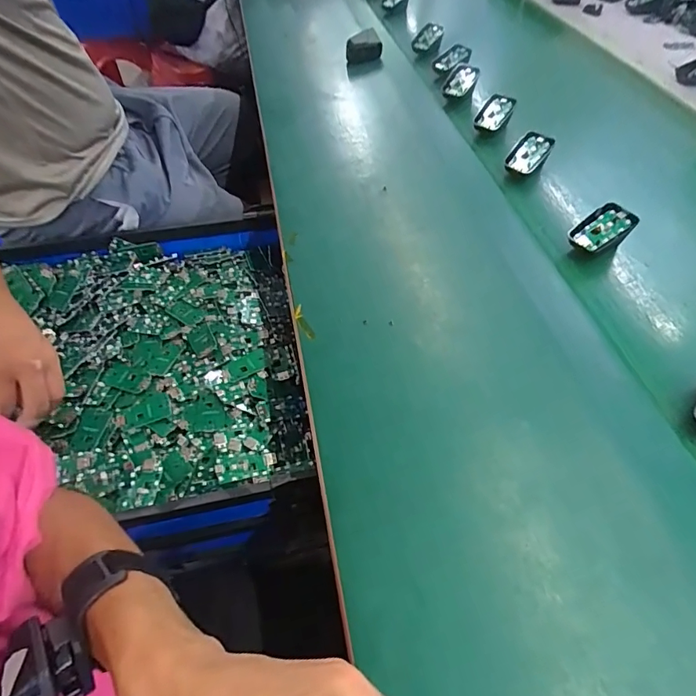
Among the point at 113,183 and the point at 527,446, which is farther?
the point at 113,183

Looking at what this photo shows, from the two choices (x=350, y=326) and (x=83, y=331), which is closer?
(x=350, y=326)

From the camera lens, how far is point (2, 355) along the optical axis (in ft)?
1.508

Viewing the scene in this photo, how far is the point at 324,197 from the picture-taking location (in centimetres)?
60.0

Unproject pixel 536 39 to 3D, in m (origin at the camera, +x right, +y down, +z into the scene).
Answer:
(0.493, -0.807, 1.187)

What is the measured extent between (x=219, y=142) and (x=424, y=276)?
28.25 inches

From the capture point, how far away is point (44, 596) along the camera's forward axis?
0.308 m

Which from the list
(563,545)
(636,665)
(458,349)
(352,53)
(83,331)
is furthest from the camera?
(352,53)

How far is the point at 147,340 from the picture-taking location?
0.612m

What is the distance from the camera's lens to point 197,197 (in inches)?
30.56

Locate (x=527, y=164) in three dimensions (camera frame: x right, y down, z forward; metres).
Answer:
(0.246, -0.251, 0.621)

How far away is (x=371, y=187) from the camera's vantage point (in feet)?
1.966

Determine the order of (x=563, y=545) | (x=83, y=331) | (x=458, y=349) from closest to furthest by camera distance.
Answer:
(x=563, y=545) → (x=458, y=349) → (x=83, y=331)

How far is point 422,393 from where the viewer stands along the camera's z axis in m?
0.417

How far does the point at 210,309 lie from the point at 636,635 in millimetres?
564

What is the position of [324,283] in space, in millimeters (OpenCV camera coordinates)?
(-25, -71, 495)

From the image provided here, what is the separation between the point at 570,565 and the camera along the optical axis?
323 mm

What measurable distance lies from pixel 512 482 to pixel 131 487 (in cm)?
37.7

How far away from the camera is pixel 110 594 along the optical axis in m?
0.253

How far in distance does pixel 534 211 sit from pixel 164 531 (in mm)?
583

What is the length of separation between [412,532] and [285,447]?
0.674 feet

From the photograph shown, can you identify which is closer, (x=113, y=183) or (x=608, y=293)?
(x=608, y=293)

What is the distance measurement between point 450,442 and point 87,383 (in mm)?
452
